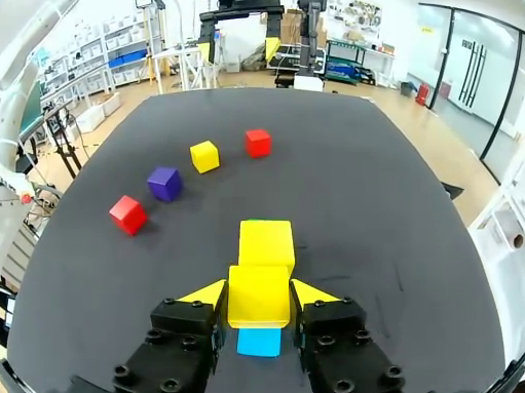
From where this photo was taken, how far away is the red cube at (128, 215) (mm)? Approximately 205 mm.
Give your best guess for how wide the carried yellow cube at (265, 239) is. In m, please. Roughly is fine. Approximately 0.03 m.
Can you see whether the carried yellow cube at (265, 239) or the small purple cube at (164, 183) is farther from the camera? The small purple cube.
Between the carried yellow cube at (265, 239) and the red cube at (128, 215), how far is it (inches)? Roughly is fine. Approximately 7 in.
